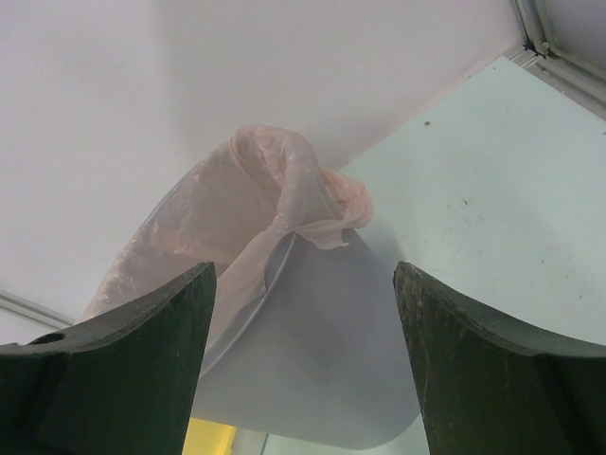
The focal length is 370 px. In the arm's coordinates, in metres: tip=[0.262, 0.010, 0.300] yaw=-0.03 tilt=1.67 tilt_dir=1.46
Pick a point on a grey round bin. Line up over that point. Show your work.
Grey round bin: at (310, 365)
Spot straight below the gripper: (525, 444)
Gap right in the image ≈ -0.079 m
Gap up in the image ≈ 0.025 m
Image right, in the arm's axes = (cos(yaw), sin(yaw)) = (cos(-0.03), sin(-0.03)) = (1.000, -0.030)
Image up, in the arm's axes = (-sin(yaw), cos(yaw)) = (0.030, 1.000)
Move = gap right * image right + gap up * image up = -0.079 * (1.000, -0.030) + 0.025 * (0.030, 1.000) = (-0.078, 0.027) m
Target = tip + move = (0.262, 0.010) + (-0.078, 0.027) = (0.184, 0.037) m
Length of the move = sqrt((-0.078)^2 + 0.027^2) = 0.083 m
Lined up already (within 0.02 m)? 0.083 >= 0.02, so no
